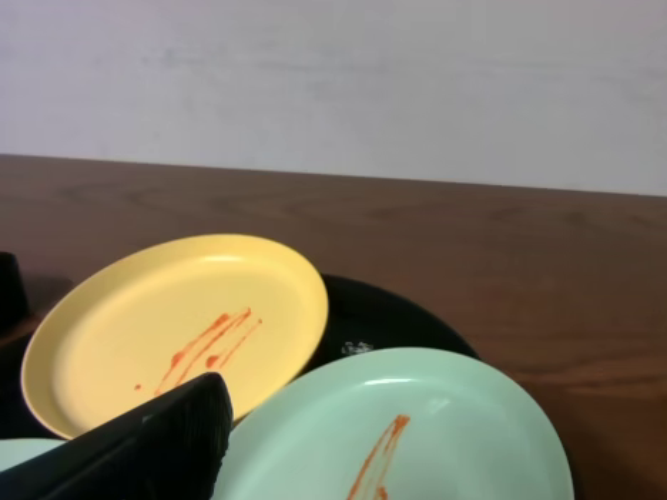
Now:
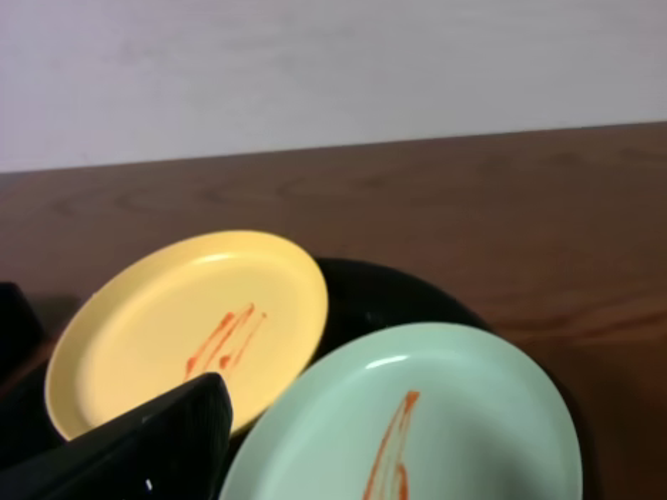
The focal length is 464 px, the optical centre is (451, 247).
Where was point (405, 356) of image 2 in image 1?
[401, 379]
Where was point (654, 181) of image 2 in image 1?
[658, 249]
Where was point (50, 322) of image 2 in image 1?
[37, 301]
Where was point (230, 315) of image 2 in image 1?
[225, 316]
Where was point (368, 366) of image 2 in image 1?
[361, 384]
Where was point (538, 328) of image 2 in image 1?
[535, 371]
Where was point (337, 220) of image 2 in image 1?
[343, 242]
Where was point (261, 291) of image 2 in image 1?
[260, 297]
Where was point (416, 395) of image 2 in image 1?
[406, 419]
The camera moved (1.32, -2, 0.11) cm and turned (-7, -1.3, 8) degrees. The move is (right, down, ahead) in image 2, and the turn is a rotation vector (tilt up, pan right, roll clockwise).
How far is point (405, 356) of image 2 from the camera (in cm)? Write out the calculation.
In image 1: (401, 379)
Lens distortion: small
With the camera's turn undone = (401, 379) rotated by (7, 1.3, -8) degrees = (427, 324)
Parallax in y = 324 - 356 = -32 px
Pixels from centre = 324 - 247 = 77 px
Depth = (focal length * move down - pixels from centre * move ahead) / parallax = (464 * (-2) - 77 * 0.11) / (-32) = (-928 - 8.47) / (-32) = -936.47 / (-32) = 29.3 cm
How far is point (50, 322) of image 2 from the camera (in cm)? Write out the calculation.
In image 1: (37, 301)
Lens distortion: small
With the camera's turn undone = (37, 301) rotated by (7, 1.3, -8) degrees = (68, 298)
Parallax in y = 298 - 322 = -24 px
Pixels from centre = 298 - 247 = 51 px
Depth = (focal length * move down - pixels from centre * move ahead) / parallax = (464 * (-2) - 51 * 0.11) / (-24) = (-928 - 5.61) / (-24) = -933.61 / (-24) = 38.9 cm
